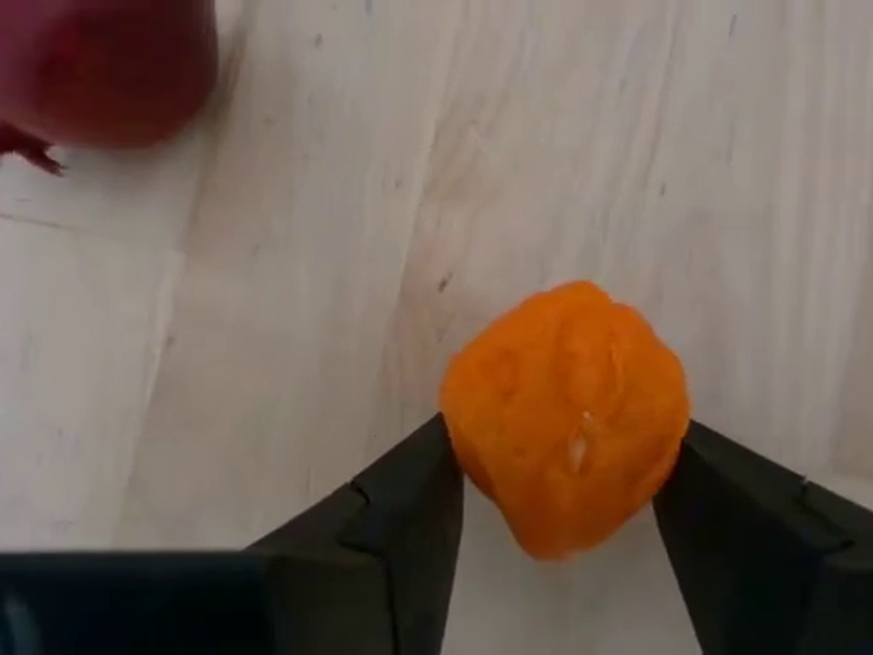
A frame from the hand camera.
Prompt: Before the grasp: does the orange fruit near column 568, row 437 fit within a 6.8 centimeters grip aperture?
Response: yes

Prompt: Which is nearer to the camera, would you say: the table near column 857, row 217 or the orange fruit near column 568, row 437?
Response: The table near column 857, row 217 and the orange fruit near column 568, row 437 differ in depth, and the closer of them is the orange fruit.

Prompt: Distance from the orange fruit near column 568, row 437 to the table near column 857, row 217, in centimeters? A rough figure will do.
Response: The distance separating the table near column 857, row 217 and the orange fruit near column 568, row 437 is roughly 9 centimeters.

